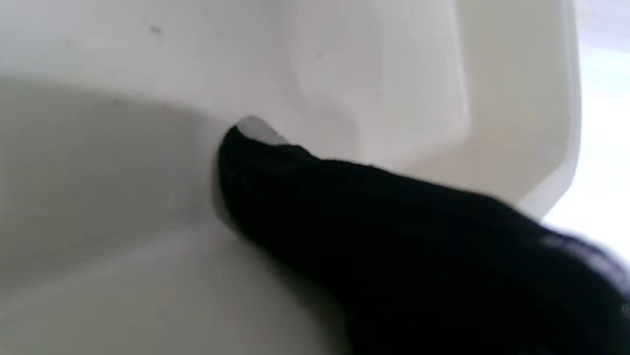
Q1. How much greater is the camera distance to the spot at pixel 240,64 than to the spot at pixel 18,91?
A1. The spot at pixel 240,64 is 34 mm farther back.

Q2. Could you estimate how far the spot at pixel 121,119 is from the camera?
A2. Around 98 mm.

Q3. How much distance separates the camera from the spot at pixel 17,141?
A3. 84 mm from the camera.

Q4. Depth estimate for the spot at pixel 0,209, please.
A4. The spot at pixel 0,209 sits about 83 mm away.

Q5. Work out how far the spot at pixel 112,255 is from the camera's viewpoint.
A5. Roughly 99 mm.

